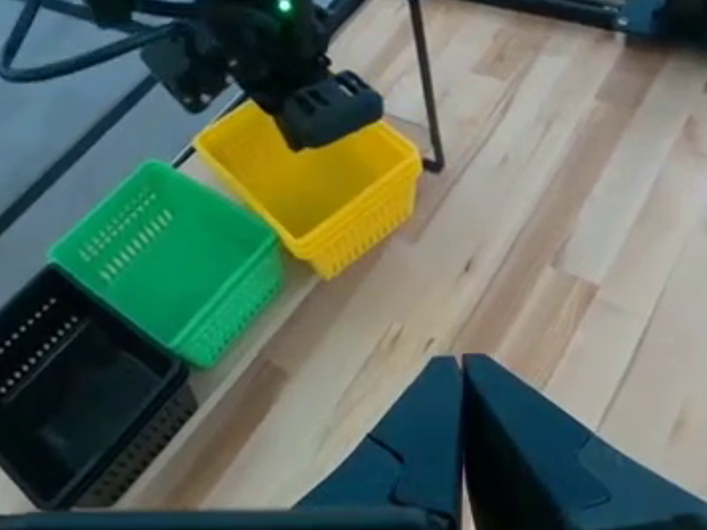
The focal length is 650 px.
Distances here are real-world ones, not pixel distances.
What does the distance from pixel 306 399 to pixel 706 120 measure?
430 mm

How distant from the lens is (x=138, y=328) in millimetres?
434

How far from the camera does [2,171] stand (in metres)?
2.215

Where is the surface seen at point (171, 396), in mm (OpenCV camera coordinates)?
(-116, 84, 419)

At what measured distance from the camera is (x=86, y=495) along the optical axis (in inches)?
15.66

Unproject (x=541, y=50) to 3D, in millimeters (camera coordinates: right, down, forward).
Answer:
(197, -225, 663)

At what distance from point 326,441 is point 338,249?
15.0 cm

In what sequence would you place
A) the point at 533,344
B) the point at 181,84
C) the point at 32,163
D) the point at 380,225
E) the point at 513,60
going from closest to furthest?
1. the point at 181,84
2. the point at 533,344
3. the point at 380,225
4. the point at 513,60
5. the point at 32,163

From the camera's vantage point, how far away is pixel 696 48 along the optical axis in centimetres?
61.2

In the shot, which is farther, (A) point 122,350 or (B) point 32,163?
(B) point 32,163

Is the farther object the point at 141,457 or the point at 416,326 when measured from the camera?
the point at 416,326

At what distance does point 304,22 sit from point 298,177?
0.173 metres

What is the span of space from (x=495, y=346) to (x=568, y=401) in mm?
69

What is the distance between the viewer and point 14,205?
2.083 meters

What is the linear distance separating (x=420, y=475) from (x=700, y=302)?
0.475 m

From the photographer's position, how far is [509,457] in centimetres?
7.3

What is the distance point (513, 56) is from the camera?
2.188 ft

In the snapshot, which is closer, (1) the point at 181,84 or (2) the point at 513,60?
(1) the point at 181,84

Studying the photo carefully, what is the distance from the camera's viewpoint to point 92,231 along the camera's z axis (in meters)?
0.519

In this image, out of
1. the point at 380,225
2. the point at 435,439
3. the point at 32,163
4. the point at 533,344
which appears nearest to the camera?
the point at 435,439

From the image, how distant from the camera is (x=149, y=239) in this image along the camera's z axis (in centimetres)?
55.2

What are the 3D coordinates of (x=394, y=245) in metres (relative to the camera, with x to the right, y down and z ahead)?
(0.037, -0.017, 0.566)

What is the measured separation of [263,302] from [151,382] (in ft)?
0.330
